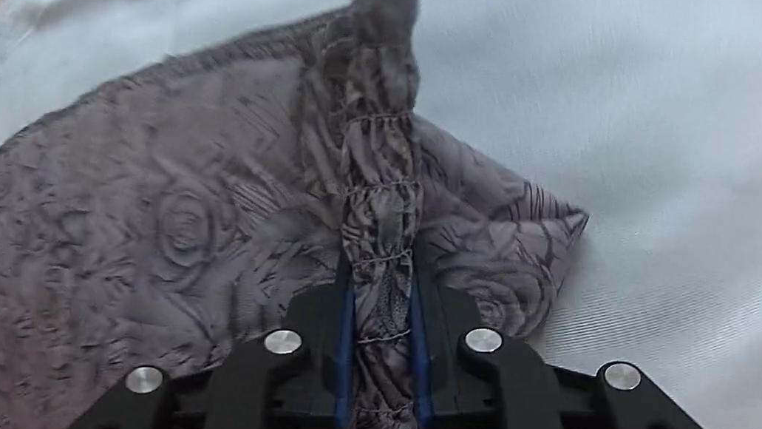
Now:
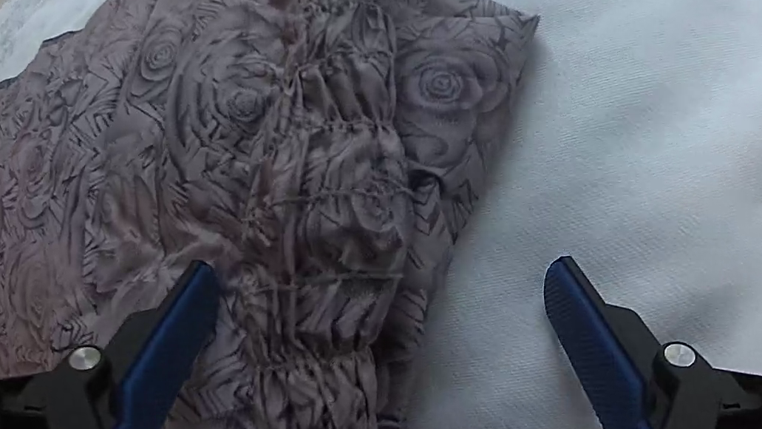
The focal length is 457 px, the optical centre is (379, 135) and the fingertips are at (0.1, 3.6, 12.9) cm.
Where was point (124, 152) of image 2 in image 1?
[154, 342]
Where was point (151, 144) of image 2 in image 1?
[188, 342]
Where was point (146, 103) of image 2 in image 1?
[177, 293]
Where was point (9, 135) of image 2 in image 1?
[8, 236]
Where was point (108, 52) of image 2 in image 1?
[110, 193]
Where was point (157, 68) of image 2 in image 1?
[183, 249]
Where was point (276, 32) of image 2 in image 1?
[319, 250]
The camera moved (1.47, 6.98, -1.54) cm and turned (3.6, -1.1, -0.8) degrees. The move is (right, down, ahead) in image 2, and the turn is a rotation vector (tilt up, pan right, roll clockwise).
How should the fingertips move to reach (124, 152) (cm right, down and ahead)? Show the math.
Match in image 1: (154, 342)
Lens distortion: too large to triangulate
Depth by eye ≈ 14.2 cm
Right of the camera ≈ -8.9 cm
Down from the camera ≈ 0.6 cm
Offset = (right, down, depth) - fingertips = (-8.9, 0.6, 14.2) - (0.1, 3.6, 12.9) = (-9.0, -3.0, 1.3) cm
Would the fingertips close on that exact spot? no
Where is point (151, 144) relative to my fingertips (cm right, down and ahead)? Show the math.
Match in image 1: (188, 342)
Lens distortion: too large to triangulate
Depth by eye ≈ 13.8 cm
Right of the camera ≈ -7.6 cm
Down from the camera ≈ 0.3 cm
Offset = (right, down, depth) - fingertips = (-7.6, 0.3, 13.8) - (0.1, 3.6, 12.9) = (-7.7, -3.3, 0.9) cm
Would the fingertips close on that exact spot? no
